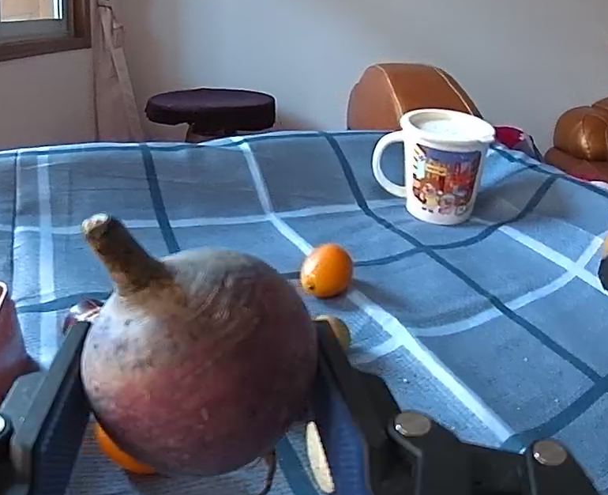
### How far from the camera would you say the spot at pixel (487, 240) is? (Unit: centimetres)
44.9 centimetres.

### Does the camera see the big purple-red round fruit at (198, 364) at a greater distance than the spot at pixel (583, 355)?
No.

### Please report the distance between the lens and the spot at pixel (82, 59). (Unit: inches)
81.0 inches.

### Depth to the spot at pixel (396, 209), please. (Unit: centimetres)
51.4 centimetres.

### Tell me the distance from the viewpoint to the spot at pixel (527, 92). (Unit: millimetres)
2444 millimetres.

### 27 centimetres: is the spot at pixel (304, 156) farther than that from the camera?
Yes.

